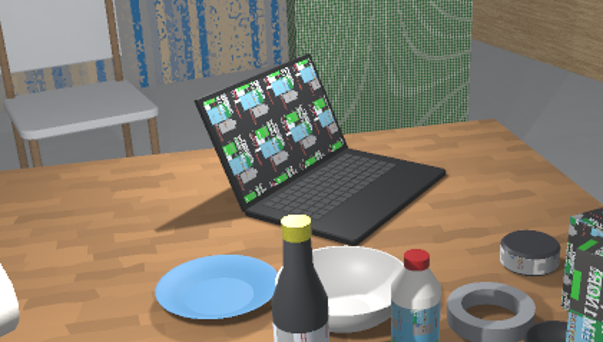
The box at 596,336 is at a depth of 2.6 ft.
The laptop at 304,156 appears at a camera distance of 4.9 ft.
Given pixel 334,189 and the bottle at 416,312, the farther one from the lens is pixel 334,189.
